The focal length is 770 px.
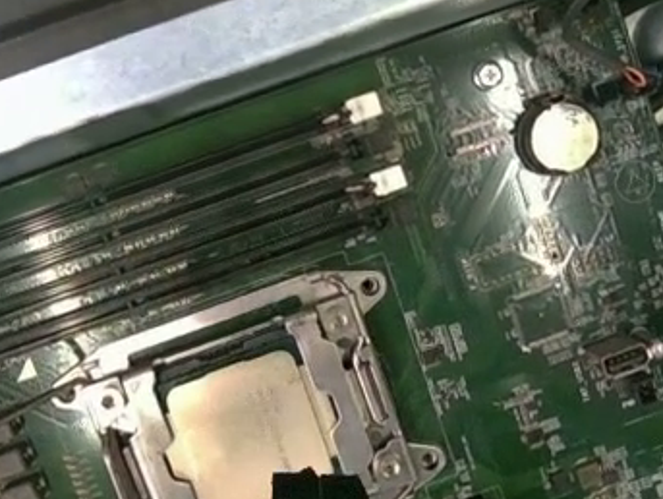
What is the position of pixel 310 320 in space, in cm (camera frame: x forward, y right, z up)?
(22.2, -0.6, -2.0)

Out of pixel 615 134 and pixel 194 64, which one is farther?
pixel 615 134

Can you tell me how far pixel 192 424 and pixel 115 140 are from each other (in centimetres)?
8.5

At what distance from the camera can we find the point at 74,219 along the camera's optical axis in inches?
8.51

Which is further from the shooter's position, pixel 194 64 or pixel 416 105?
pixel 416 105

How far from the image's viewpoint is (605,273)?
0.782 ft

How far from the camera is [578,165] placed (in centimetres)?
22.7

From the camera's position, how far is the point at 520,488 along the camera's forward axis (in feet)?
0.797

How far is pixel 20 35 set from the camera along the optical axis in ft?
0.228

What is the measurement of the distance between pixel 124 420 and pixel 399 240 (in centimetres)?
9.7

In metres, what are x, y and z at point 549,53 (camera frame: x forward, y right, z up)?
(0.228, 0.064, 0.058)

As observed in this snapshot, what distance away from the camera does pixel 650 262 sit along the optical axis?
240 mm

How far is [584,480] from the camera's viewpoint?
243mm

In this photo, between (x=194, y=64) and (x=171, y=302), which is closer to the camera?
(x=194, y=64)

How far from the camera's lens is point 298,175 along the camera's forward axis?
0.221m

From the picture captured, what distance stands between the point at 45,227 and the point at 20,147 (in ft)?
0.501

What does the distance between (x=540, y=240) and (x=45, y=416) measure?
15.7cm

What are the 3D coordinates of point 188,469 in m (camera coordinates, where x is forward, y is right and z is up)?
(0.223, -0.042, -0.064)

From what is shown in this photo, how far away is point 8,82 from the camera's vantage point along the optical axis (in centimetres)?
7.0

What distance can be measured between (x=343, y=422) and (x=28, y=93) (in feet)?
0.564

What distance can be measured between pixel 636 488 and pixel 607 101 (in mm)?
120
